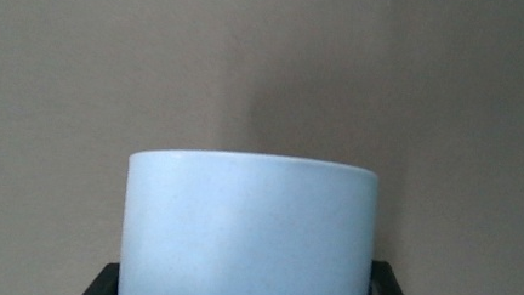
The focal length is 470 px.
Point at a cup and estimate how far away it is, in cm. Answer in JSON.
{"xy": [248, 248], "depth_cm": 11.1}
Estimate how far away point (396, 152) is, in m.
0.241
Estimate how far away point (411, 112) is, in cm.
24.3
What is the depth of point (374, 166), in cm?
24.1
